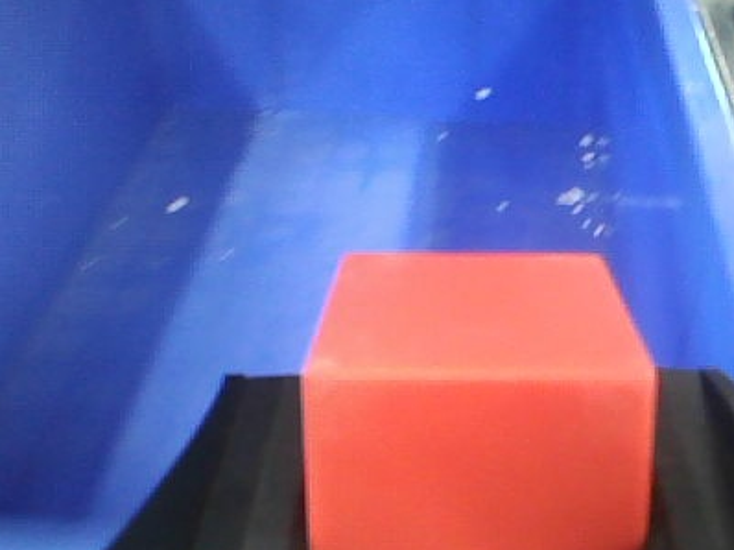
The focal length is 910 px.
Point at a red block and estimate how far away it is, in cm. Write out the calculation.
Pixel: (474, 442)
Edge pixels: (305, 456), (653, 456)
Size in the image = 653 - 305 = 348 px
True size ≈ 3.2 cm
Distance from the camera = focal length · true size / size in the image = 910 · 3.2 / 348 = 8.4 cm
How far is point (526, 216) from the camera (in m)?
0.57
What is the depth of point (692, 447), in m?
0.09
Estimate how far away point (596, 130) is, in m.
0.64
